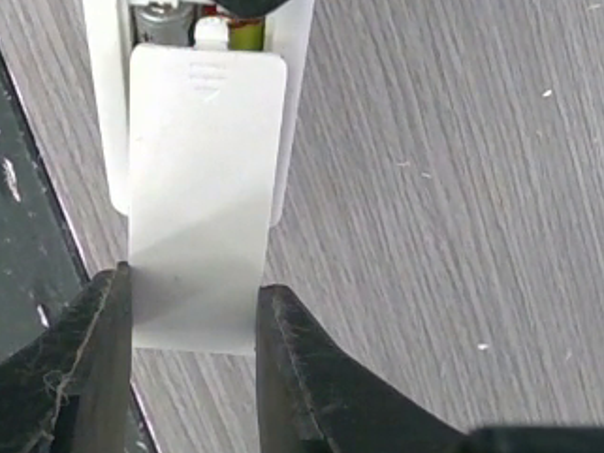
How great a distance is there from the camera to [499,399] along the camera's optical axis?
0.321 m

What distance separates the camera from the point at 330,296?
301 millimetres

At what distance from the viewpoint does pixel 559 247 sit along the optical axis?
1.009 feet

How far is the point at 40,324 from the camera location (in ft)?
0.944

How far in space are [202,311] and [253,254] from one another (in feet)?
0.051

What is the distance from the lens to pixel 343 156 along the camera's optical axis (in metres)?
0.287

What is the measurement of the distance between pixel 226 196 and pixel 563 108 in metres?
0.193

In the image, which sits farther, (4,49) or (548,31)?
(548,31)

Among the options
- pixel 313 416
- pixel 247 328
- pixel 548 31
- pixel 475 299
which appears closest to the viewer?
pixel 313 416

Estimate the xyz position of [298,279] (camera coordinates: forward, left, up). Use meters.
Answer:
(0.297, 0.002, -0.019)

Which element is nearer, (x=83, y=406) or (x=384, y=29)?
(x=83, y=406)

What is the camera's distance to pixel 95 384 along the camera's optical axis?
3.81 inches

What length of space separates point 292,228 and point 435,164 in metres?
0.055

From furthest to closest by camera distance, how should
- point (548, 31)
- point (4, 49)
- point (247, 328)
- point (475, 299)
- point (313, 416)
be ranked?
1. point (475, 299)
2. point (548, 31)
3. point (4, 49)
4. point (247, 328)
5. point (313, 416)

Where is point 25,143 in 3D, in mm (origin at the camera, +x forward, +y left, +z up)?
(270, 95, 28)

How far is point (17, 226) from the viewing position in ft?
0.909

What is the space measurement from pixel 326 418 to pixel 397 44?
21.4 centimetres

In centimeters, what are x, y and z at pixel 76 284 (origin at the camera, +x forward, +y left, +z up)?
(28.6, 8.1, -2.1)

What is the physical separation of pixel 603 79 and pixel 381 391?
23.1cm

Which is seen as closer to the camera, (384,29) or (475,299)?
(384,29)

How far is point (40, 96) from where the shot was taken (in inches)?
10.50

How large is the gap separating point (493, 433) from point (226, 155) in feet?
0.315

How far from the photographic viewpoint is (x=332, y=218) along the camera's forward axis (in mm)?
293
